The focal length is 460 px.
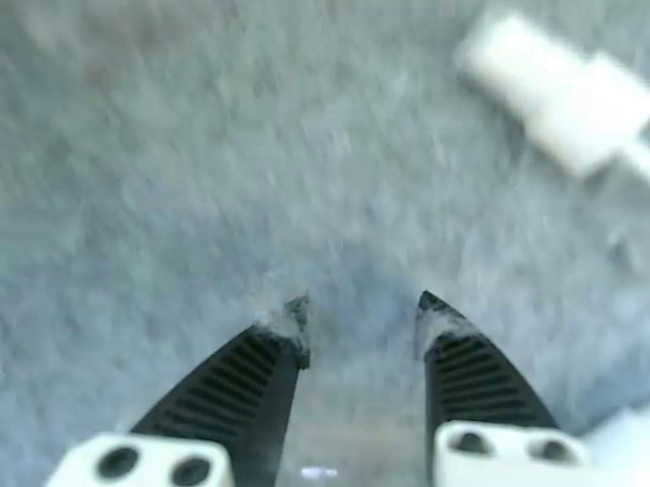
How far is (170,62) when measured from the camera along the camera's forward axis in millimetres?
125

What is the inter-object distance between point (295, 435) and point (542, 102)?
111 millimetres

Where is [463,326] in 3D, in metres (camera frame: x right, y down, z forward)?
(0.033, 0.020, 0.111)

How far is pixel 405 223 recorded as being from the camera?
4.76 inches

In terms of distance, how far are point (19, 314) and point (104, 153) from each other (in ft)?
0.19

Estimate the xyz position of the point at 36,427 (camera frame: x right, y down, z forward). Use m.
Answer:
(-0.091, 0.058, 0.144)

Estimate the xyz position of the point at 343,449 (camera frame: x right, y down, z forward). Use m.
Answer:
(0.005, 0.059, 0.131)

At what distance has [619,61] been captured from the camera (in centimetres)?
11.0

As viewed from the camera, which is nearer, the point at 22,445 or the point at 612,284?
the point at 612,284

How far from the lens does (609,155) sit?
0.11 metres

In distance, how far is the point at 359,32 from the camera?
0.12 metres

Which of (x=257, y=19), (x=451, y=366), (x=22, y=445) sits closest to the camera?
(x=451, y=366)

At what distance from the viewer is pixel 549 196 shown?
0.12 metres

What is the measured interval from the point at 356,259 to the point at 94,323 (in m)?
0.08

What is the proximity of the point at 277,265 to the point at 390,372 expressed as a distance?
0.04m

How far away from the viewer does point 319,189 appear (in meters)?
0.12

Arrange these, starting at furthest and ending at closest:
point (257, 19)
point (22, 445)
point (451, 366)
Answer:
point (22, 445) > point (257, 19) > point (451, 366)

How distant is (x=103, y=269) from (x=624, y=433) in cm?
15.0

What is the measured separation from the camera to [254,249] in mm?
127

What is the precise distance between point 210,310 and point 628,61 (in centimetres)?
12.5

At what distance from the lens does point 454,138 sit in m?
0.12

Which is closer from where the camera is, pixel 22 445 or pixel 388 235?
pixel 388 235

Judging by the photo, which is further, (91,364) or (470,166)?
(91,364)
